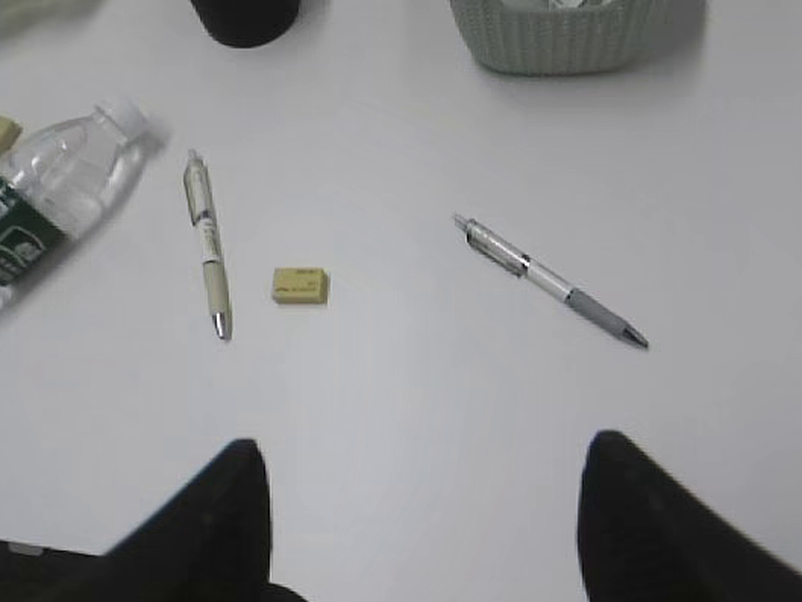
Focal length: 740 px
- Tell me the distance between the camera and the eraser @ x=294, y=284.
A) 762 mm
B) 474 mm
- B
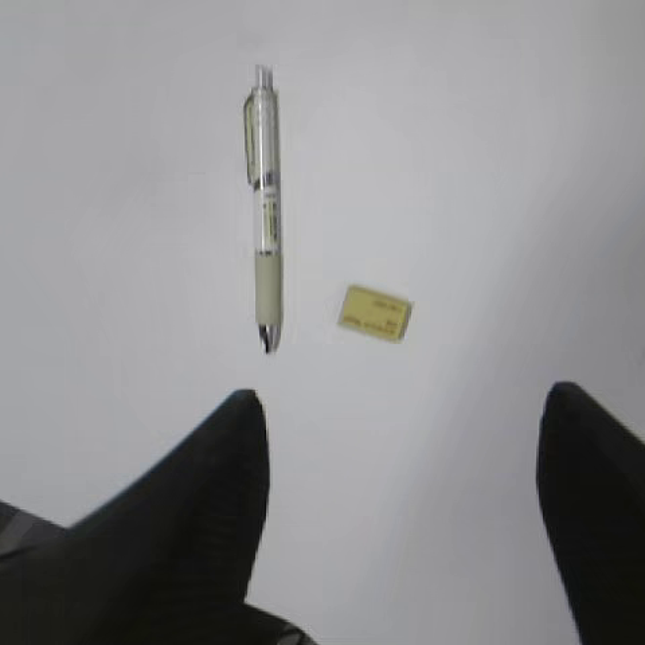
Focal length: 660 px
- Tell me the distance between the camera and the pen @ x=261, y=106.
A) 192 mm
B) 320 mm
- B
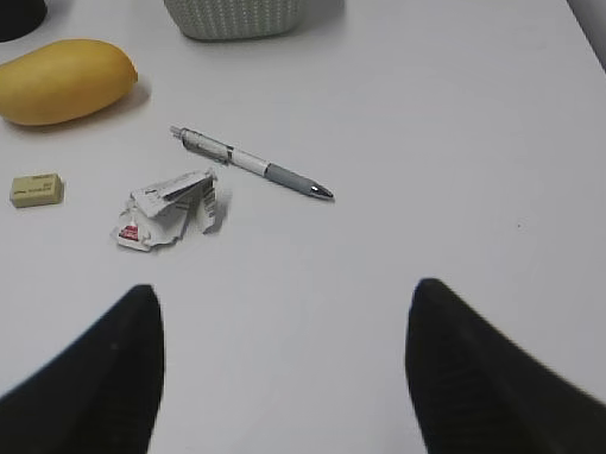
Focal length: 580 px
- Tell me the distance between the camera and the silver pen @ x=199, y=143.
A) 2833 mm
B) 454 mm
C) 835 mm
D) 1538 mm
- B
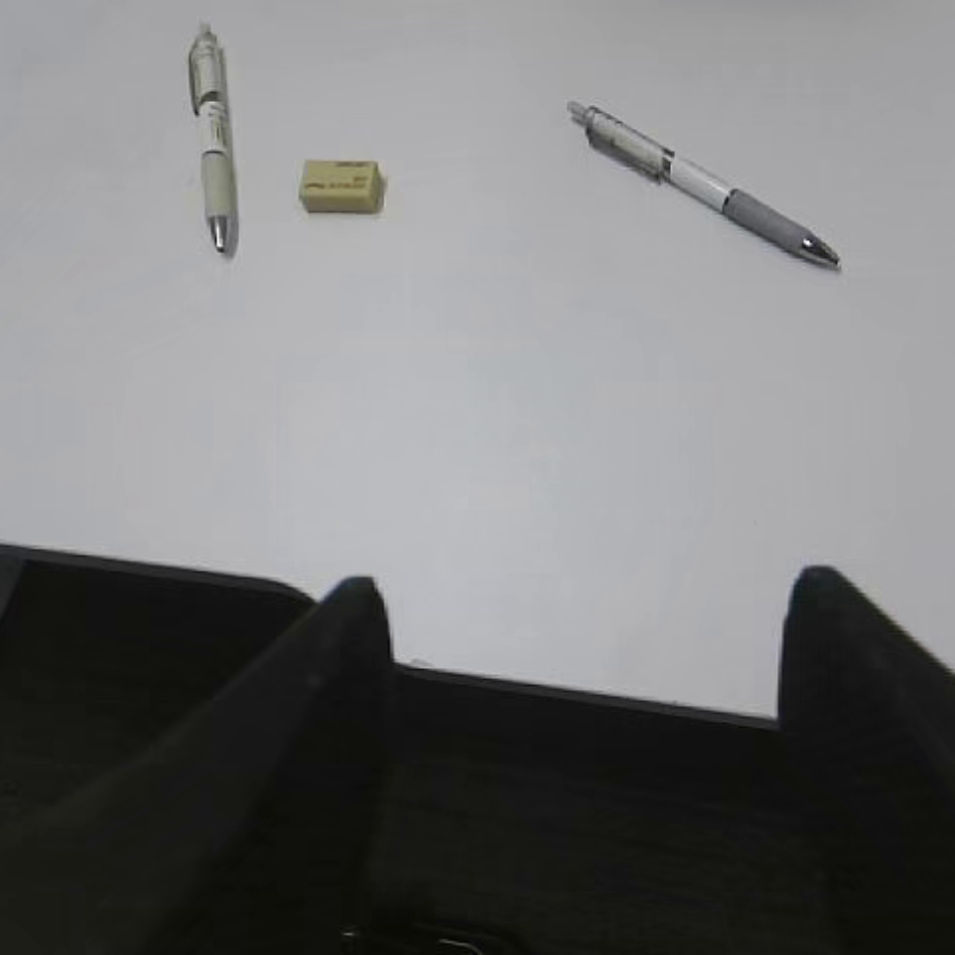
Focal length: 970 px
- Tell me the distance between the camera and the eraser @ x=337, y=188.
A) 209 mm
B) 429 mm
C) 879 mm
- B
